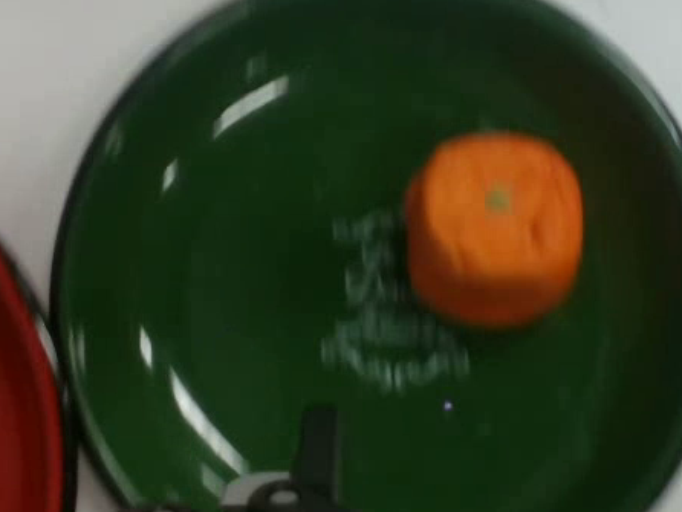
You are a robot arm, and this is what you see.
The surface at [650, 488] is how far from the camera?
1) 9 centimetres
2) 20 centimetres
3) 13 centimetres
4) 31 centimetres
4) 31 centimetres
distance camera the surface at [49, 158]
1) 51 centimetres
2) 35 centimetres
2) 35 centimetres
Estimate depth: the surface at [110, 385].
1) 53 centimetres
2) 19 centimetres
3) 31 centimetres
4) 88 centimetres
3) 31 centimetres
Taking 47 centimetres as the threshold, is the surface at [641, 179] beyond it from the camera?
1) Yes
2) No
2) No
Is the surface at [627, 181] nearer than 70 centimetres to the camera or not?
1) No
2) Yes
2) Yes
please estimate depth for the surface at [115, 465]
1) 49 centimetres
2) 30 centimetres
2) 30 centimetres
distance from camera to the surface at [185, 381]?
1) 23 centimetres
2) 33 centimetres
2) 33 centimetres
